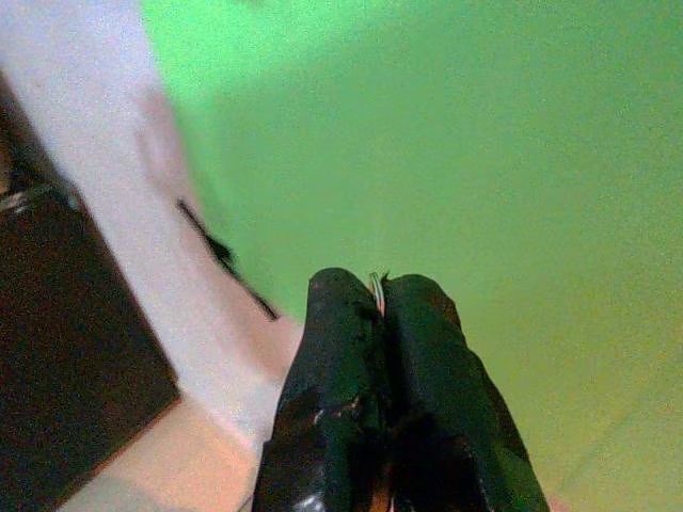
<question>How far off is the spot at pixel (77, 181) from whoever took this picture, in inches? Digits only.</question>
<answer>21.4</answer>
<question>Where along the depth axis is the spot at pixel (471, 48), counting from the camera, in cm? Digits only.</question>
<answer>11.2</answer>
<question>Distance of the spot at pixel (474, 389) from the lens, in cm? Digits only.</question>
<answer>6.3</answer>
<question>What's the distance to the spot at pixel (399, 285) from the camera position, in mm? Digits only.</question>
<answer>90</answer>
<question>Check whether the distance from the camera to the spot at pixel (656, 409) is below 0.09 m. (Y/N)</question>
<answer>N.</answer>
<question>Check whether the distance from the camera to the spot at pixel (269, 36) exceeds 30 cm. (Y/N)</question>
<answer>N.</answer>
